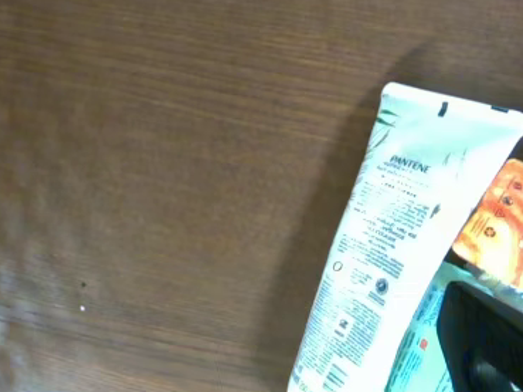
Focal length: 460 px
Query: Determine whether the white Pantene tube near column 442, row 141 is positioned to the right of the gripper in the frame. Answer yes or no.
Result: Yes.
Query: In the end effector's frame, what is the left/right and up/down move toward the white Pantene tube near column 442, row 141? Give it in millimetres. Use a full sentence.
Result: The in-plane displacement from the gripper axis to the white Pantene tube near column 442, row 141 amounts to 114 mm right and 26 mm down.
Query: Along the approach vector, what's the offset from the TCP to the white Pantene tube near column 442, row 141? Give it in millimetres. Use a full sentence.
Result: The fingertips would draw even with the white Pantene tube near column 442, row 141 after a forward move of 137 mm.
